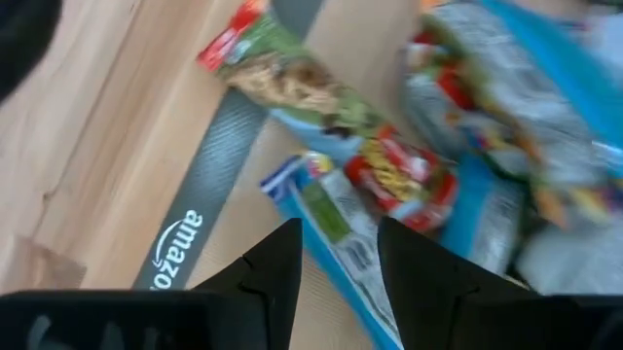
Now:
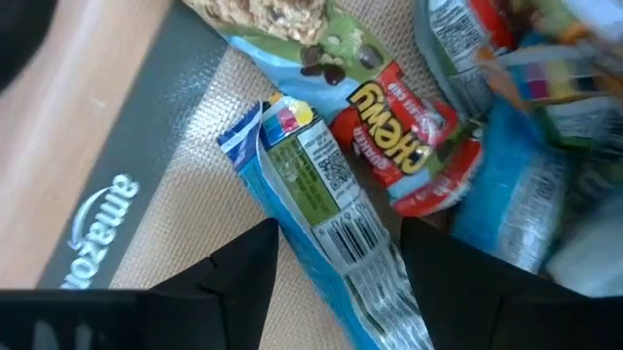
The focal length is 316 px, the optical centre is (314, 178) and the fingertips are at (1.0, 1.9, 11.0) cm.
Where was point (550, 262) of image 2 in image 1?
[516, 264]
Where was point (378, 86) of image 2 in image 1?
[378, 140]
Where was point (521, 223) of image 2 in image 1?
[488, 234]
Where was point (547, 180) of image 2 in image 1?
[506, 203]
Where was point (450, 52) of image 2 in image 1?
[428, 114]
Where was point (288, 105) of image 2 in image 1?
[314, 158]
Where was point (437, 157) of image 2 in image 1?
[425, 189]
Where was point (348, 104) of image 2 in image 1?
[356, 153]
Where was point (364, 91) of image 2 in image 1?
[367, 144]
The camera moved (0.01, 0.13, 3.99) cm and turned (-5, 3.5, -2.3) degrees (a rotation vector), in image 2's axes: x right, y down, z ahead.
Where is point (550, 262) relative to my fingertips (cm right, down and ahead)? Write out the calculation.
In image 1: (516, 264)
Lens distortion: small
Corrected for the turn = (516, 264) rotated by (5, -3.5, 2.3) degrees = (483, 240)
Parallax in x = 483 − 550 = -67 px
Pixels from centre = 483 − 314 = 169 px
Depth = (focal length × move right − pixels from centre × move ahead) / parallax = (316 × 0.01 − 169 × 3.99) / (-67) = (3.16 − 674.31) / (-67) = -671.15 / (-67) = 10.0 cm
Right of the camera = (x − centre x) × depth / focal length = (550 − 314) × 10.0 / 316 = 7.5 cm
Down from the camera = (y − centre y) × depth / focal length = (262 − 178) × 10.0 / 316 = 2.7 cm
Offset = (right, down, depth) − fingertips = (7.5, 2.7, 10.0) − (1.0, 1.9, 11.0) = (6.5, 0.8, -1.0) cm
If I closed now, would that point be between the fingertips? no
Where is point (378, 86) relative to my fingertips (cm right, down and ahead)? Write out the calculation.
In image 1: (378, 140)
Lens distortion: small
Corrected for the turn = (378, 140) rotated by (5, -3.5, 2.3) degrees = (361, 114)
Parallax in y = 114 − 86 = 28 px
Pixels from centre = 114 − 178 = -64 px
Depth = (focal length × move down − pixels from centre × move ahead) / parallax = (316 × 0.13 − (-64) × 3.99) / 28 = (41.08 − (-255.36)) / 28 = 296.44 / 28 = 10.6 cm
Right of the camera = (x − centre x) × depth / focal length = (378 − 314) × 10.6 / 316 = 2.1 cm
Down from the camera = (y − centre y) × depth / focal length = (86 − 178) × 10.6 / 316 = -3.1 cm
Offset = (right, down, depth) − fingertips = (2.1, -3.1, 10.6) − (1.0, 1.9, 11.0) = (1.1, -5.0, -0.4) cm
If I closed now, would that point be between the fingertips? no
